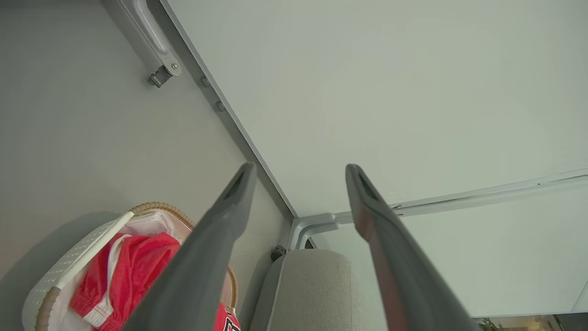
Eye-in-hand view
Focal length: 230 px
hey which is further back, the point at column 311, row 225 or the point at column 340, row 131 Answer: the point at column 311, row 225
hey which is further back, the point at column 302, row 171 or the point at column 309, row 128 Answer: the point at column 302, row 171
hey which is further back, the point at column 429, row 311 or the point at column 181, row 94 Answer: the point at column 181, row 94
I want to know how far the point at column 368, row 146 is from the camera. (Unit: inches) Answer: roughly 28 inches
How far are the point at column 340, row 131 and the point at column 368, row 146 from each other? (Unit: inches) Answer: roughly 4 inches
